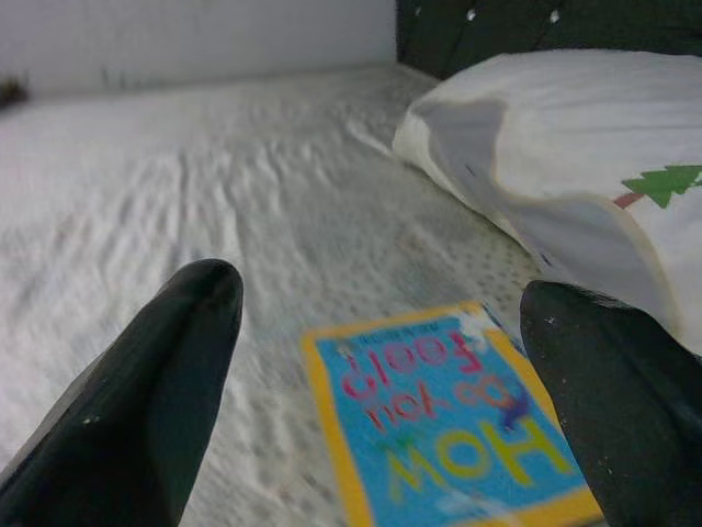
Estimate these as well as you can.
Q: When you look at this photo, can you tell me which of the two, the point at (92,272) or the point at (496,482), is positioned farther away from the camera that took it?
(1) the point at (496,482)
(2) the point at (92,272)
A: 2
Q: how far apart the point at (460,91) and the point at (380,384)
(1) 241 millimetres
(2) 398 millimetres
(3) 146 millimetres
A: 2
Q: From where this photo was taken, how far away is the point at (540,154)?
(1) 1330 millimetres
(2) 727 millimetres
(3) 397 millimetres
(4) 2434 millimetres
A: 3
Q: What's the 3D distance the point at (509,452) to the point at (92,272)?
(1) 445 millimetres
(2) 217 millimetres
(3) 52 millimetres
(4) 106 millimetres
A: 1
